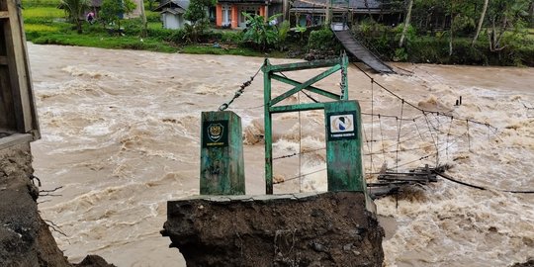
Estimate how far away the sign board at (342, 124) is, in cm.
433.6
